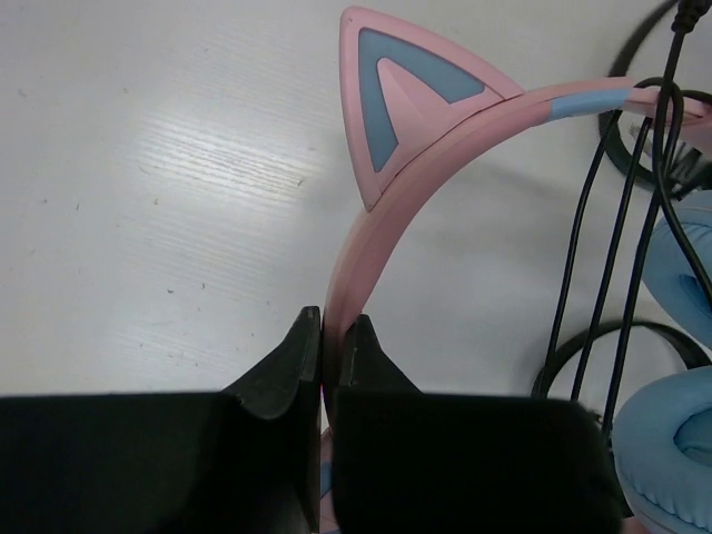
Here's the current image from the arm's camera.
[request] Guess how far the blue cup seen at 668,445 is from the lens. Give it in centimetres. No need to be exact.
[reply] Looks like 16cm.
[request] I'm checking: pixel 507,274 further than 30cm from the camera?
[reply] Yes
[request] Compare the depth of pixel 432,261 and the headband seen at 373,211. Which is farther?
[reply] Pixel 432,261 lies farther out.
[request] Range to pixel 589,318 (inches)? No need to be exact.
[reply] Looks like 15in.
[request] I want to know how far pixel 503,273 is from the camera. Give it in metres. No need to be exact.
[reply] Maybe 0.36m.
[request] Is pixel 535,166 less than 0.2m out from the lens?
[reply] No
